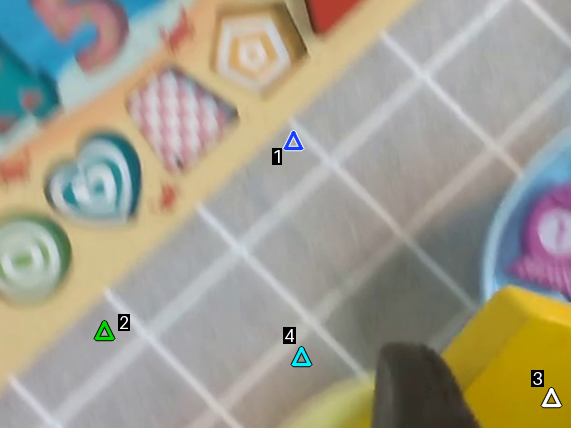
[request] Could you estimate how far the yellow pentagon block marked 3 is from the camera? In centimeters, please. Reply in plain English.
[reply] It's 12.1 centimeters away.
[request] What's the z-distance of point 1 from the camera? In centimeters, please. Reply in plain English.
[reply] I'd say 32.8 centimeters.
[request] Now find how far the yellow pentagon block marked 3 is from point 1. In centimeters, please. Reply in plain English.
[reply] Straight line: 21.7 centimeters.
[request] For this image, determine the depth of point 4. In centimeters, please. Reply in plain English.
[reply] 32.2 centimeters.
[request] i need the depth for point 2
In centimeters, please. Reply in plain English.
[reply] 32.0 centimeters, roughly.
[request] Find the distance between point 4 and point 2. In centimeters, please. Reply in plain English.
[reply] My estimate is 7.7 centimeters.
